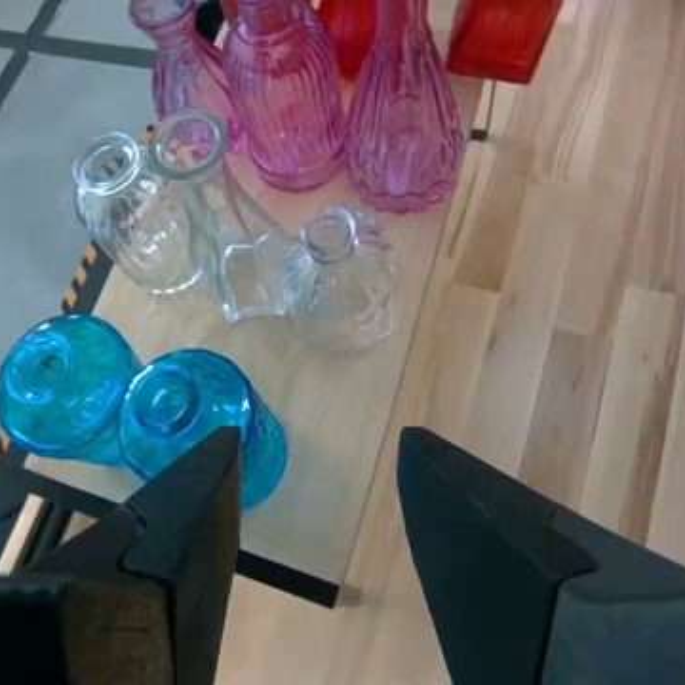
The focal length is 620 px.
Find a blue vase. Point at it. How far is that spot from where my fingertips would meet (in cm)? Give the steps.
Where the fingertips would meet: pixel (329, 455), depth ≈ 11.0 cm
Blue vase: pixel (71, 364), depth ≈ 27.8 cm
Forward = object depth - fingertip depth = 27.8 - 11.0 = 16.8 cm
Right of the fingertips ≈ -10.1 cm
Down from the fingertips ≈ -1.2 cm
Total distance = sqrt(forward^2 + right^2 + down^2) = sqrt(16.8^2 + (-10.1)^2 + (-1.2)^2) = 19.6 cm
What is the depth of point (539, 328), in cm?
47.6
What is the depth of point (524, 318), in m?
0.48
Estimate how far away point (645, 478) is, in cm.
42.3
